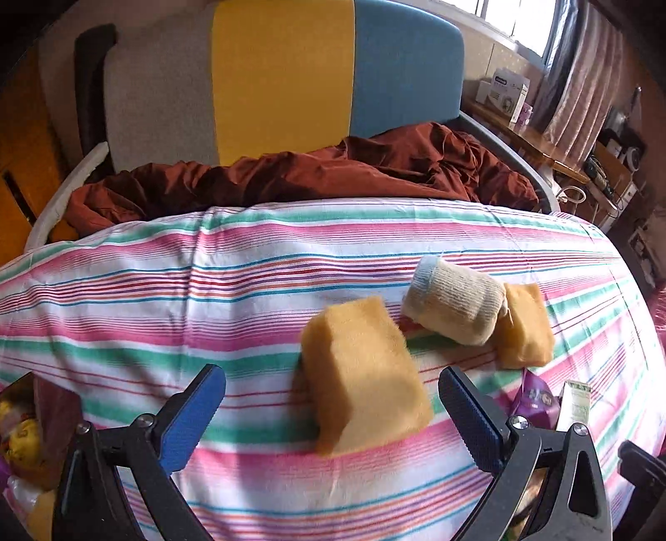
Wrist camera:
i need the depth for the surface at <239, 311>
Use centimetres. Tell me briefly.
Roughly 18.2 cm.
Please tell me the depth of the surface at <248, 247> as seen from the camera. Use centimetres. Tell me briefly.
The depth is 21.2 cm.
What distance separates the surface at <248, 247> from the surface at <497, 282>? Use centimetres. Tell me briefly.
Around 20.5 cm.
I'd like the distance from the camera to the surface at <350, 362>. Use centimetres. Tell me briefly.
The surface at <350, 362> sits about 11.3 cm away.
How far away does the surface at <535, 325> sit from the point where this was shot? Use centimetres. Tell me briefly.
It's roughly 16.0 cm from the lens.
